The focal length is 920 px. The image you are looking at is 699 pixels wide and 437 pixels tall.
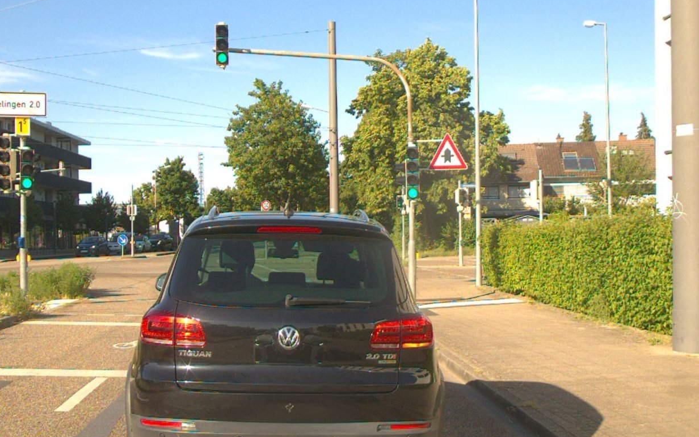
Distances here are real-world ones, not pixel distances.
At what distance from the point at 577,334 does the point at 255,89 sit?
58226 millimetres

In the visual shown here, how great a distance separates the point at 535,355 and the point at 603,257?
435 centimetres

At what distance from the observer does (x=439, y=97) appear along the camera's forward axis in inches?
2023

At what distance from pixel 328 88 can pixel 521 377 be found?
4330 centimetres

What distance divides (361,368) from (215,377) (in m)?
0.76

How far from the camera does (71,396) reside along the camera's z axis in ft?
28.3

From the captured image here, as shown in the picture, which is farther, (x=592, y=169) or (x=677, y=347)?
(x=592, y=169)

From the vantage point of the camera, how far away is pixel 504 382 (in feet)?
30.0

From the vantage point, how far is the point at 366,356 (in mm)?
4736

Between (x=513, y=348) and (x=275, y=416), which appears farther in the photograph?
(x=513, y=348)

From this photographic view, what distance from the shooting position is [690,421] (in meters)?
7.10

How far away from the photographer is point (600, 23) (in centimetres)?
3274

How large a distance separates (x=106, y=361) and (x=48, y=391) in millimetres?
2278

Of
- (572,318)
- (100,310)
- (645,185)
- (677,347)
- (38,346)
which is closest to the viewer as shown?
(677,347)

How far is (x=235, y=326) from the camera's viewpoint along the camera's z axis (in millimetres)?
4693

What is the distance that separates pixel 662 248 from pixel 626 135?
68245 millimetres

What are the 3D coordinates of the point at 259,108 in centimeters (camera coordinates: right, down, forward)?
(-682, -788, 6862)

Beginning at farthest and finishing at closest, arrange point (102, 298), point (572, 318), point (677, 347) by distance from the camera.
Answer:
1. point (102, 298)
2. point (572, 318)
3. point (677, 347)

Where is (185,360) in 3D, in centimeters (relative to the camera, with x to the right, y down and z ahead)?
(-85, 70, 471)

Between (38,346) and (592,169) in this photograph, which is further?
(592,169)

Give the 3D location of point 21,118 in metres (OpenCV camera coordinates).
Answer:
(-6.91, -2.01, 18.99)

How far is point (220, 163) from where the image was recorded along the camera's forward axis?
228ft

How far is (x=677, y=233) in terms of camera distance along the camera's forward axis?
11.4 metres
